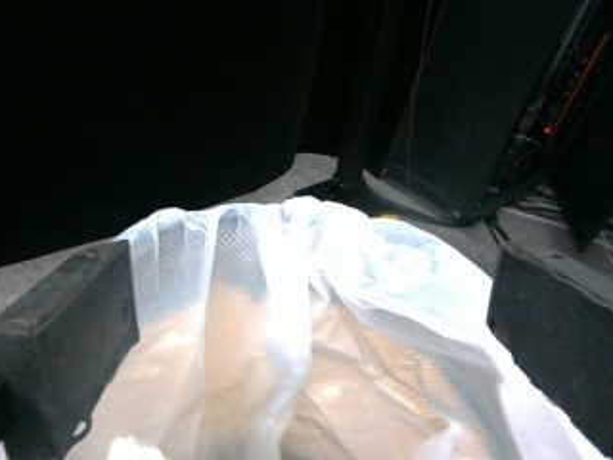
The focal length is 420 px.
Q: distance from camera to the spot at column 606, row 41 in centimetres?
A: About 163 cm
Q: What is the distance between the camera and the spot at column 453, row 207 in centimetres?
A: About 176 cm
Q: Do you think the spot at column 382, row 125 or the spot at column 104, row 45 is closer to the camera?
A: The spot at column 104, row 45
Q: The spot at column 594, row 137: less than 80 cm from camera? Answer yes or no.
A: No
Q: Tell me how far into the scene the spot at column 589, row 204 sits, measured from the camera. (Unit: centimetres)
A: About 159 cm
